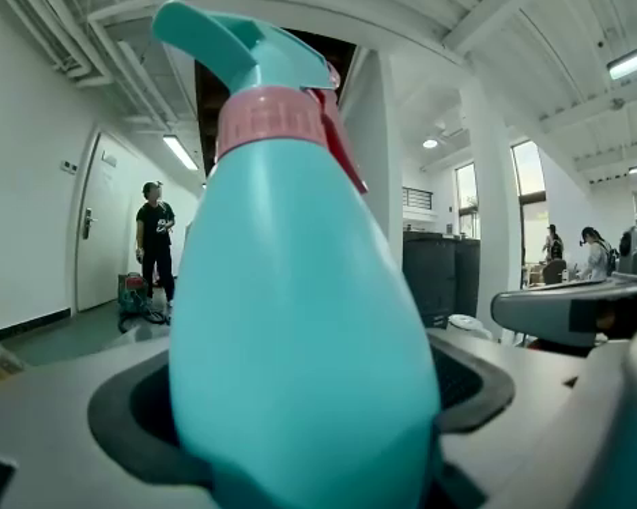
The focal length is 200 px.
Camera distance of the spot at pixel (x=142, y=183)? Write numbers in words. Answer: two hundred thirty-eight centimetres
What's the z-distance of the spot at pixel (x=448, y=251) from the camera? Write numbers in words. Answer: one hundred thirty-eight centimetres
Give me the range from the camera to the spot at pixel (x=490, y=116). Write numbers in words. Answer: one hundred seven centimetres
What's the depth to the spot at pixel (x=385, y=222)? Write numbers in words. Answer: one hundred twelve centimetres
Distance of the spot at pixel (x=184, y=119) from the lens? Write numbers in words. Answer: two hundred sixteen centimetres
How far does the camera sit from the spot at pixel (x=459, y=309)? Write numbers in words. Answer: one hundred forty-eight centimetres
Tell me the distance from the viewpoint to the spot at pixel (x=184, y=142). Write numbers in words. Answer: two hundred seventy-seven centimetres
